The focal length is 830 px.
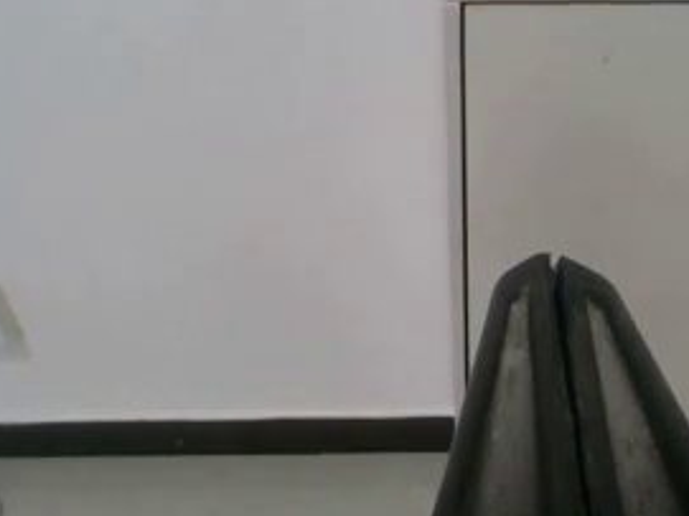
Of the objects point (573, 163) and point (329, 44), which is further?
point (329, 44)

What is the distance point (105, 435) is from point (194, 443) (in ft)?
0.352

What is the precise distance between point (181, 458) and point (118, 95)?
506 mm

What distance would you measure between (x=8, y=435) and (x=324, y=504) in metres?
0.401

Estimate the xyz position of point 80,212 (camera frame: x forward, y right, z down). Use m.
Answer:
(0.876, -0.253, -0.042)

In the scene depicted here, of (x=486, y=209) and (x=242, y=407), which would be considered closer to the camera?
(x=486, y=209)

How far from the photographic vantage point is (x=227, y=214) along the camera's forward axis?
0.860m

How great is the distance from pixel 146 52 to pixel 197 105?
60 millimetres

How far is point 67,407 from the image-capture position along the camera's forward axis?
1.068 m

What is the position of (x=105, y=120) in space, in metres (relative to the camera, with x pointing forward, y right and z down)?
(0.807, -0.210, -0.121)

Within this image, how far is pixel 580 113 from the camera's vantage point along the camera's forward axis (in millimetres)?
453

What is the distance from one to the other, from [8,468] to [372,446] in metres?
0.460

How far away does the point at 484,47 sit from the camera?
0.432 m

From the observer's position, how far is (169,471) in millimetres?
1089

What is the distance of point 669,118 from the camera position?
1.480 feet

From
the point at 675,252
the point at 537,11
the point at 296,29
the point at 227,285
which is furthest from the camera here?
the point at 227,285

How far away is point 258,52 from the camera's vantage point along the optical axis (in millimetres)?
749

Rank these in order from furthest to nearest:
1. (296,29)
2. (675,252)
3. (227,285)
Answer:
(227,285) → (296,29) → (675,252)

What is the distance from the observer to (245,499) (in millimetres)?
1041

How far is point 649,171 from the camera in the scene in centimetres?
47.5

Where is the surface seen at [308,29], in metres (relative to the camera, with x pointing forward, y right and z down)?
(0.730, -0.027, -0.190)

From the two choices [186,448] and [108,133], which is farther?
[186,448]

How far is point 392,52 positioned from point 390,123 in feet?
0.226
